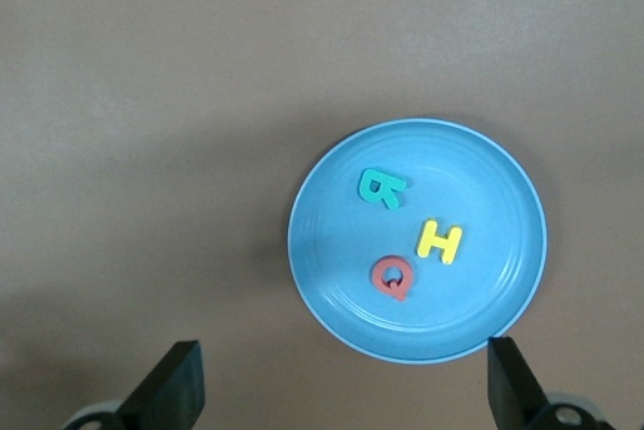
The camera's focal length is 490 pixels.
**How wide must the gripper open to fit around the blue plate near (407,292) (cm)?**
About 19.6 centimetres.

